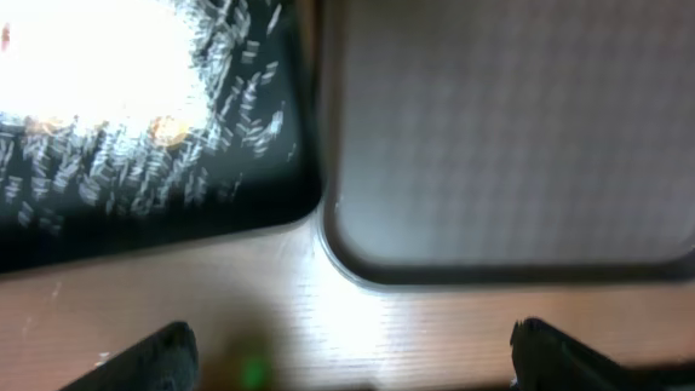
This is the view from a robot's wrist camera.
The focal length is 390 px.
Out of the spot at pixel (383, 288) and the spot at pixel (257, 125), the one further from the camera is the spot at pixel (383, 288).
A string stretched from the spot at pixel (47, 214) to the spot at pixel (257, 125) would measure 0.13 m.
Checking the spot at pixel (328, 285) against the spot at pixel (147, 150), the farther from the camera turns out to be the spot at pixel (328, 285).
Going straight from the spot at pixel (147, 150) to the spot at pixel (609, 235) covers 0.30 m.
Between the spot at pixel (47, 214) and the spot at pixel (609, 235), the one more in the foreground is the spot at pixel (47, 214).
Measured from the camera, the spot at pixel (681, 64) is 0.23 m away.
